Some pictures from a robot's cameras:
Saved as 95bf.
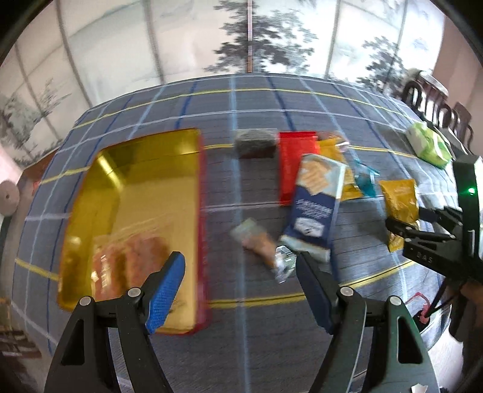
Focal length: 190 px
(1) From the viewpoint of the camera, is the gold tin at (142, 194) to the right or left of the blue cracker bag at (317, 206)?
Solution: left
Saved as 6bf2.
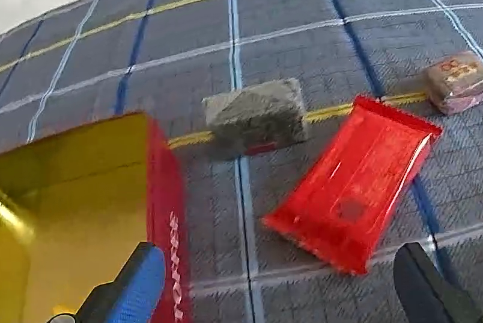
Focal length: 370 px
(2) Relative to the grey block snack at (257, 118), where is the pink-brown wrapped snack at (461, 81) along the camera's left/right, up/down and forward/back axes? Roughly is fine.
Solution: 136 mm to the right, 27 mm up, 8 mm forward
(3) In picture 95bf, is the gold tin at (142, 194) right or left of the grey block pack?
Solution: left
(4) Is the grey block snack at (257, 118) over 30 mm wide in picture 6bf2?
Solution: yes
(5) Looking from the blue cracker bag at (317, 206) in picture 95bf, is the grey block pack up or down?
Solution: up
